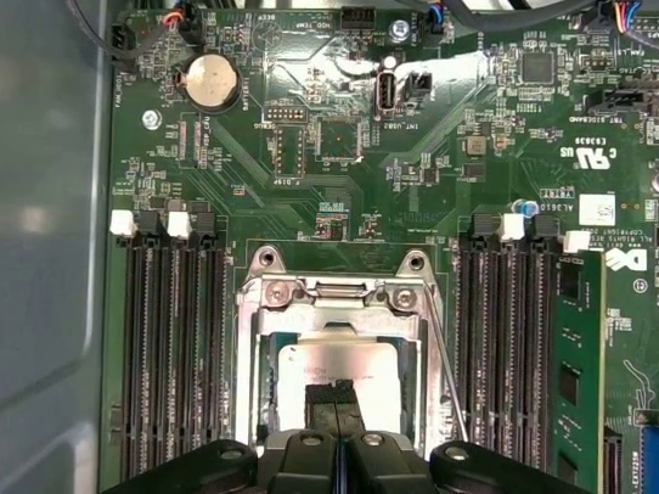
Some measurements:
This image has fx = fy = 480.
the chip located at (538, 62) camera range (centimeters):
18.0
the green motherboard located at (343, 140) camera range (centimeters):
18.3
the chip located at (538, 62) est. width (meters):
0.012
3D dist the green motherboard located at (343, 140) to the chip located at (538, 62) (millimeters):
79
